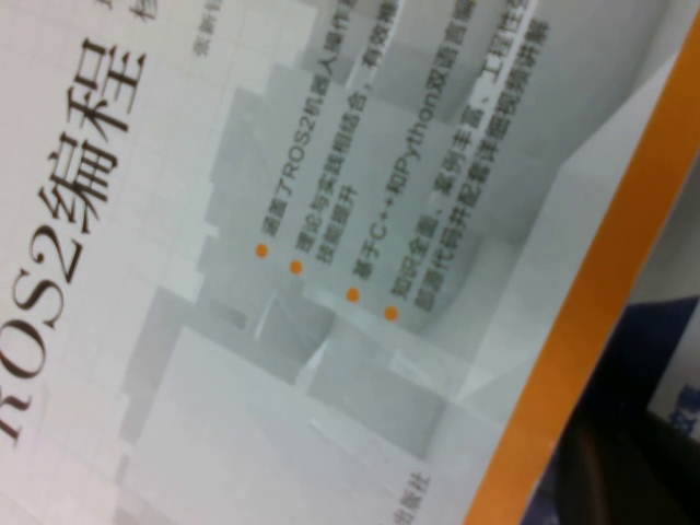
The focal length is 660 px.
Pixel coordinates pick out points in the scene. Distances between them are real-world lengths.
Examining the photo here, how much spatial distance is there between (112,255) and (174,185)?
0.067 feet

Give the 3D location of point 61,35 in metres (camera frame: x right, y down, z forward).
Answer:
(-0.058, -0.049, 0.136)

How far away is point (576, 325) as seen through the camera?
4.09 inches

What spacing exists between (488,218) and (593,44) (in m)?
0.030

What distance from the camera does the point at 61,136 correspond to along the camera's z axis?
13.8 centimetres

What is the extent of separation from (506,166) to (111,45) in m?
0.082

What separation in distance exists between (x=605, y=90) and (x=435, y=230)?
3.3 cm

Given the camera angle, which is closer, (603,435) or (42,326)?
(603,435)

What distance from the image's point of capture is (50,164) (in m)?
0.139

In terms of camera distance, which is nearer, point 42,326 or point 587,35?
point 587,35

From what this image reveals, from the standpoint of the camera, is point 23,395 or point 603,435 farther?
point 23,395

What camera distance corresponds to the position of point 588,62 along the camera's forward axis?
4.02 inches

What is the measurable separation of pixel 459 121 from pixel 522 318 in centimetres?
3.3

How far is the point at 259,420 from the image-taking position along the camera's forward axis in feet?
0.405

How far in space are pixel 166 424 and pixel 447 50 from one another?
3.41 inches

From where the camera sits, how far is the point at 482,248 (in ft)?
0.350

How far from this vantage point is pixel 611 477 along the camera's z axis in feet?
0.300

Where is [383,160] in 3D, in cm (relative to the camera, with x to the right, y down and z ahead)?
(0.6, -2.0, 11.2)

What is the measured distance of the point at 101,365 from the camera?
136 mm

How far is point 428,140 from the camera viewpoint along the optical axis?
0.359 feet

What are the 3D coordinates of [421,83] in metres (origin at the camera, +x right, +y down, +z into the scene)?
(0.012, -0.032, 0.110)
